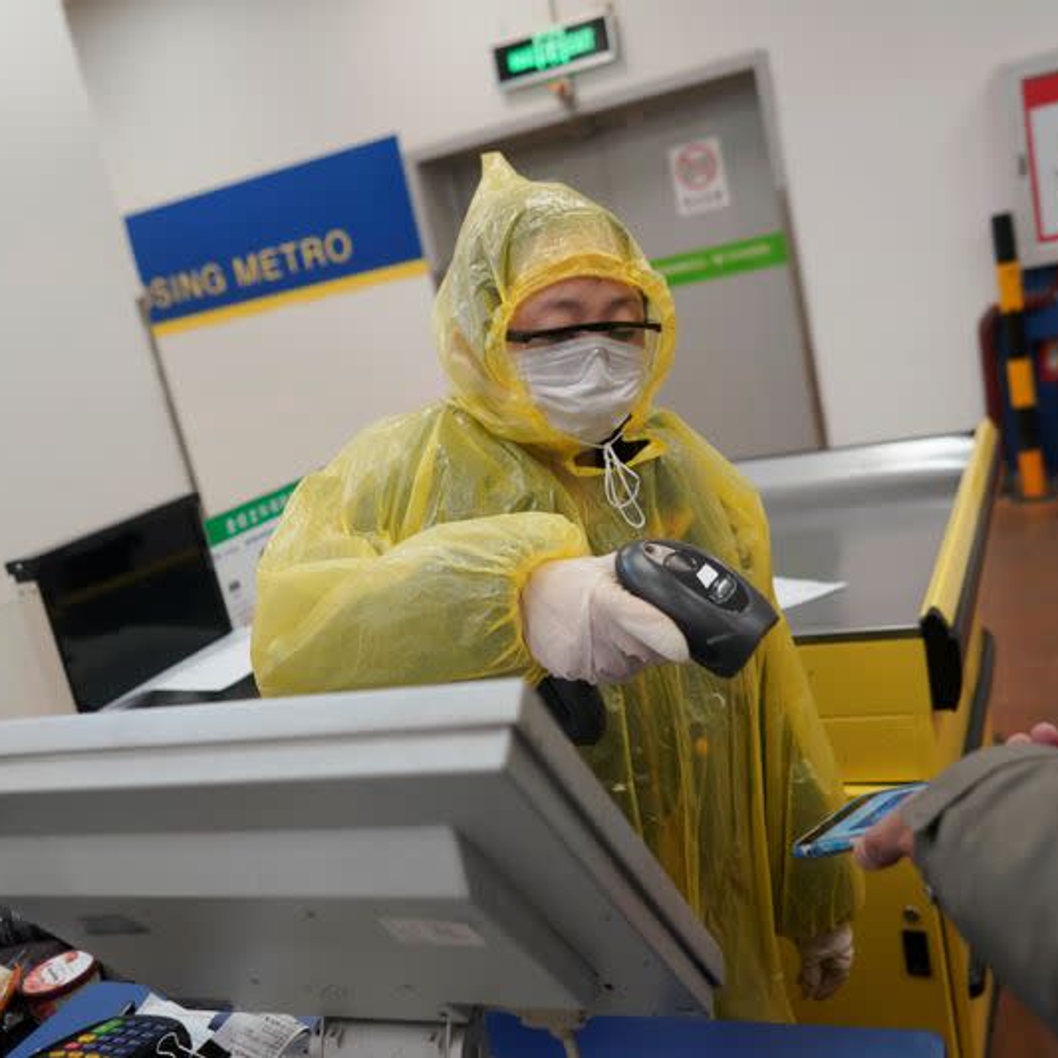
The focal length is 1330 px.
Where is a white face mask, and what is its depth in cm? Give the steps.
Position in the image: (584, 384)
Endpoints: (525, 380), (644, 386)
Apparent size = sqrt((644 - 525)^2 + (386 - 380)^2) = 119 px
True size ≈ 13.5 cm
Depth = focal length * true size / apparent size = 1330 * 13.5 / 119 = 150.9 cm
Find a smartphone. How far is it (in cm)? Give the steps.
Position in the image: (852, 822)
Endpoints: (794, 854), (924, 783)
Apparent size = sqrt((924 - 794)^2 + (854 - 783)^2) = 148 px
True size ≈ 13.0 cm
Depth = focal length * true size / apparent size = 1330 * 13.0 / 148 = 116.8 cm
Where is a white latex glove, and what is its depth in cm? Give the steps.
Position in the image: (594, 624)
Endpoints: (525, 594), (687, 660)
Apparent size = sqrt((687 - 525)^2 + (660 - 594)^2) = 175 px
True size ≈ 15.4 cm
Depth = focal length * true size / apparent size = 1330 * 15.4 / 175 = 117.0 cm
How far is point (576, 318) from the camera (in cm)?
150.1
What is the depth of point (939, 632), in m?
1.794
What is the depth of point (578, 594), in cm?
116.5
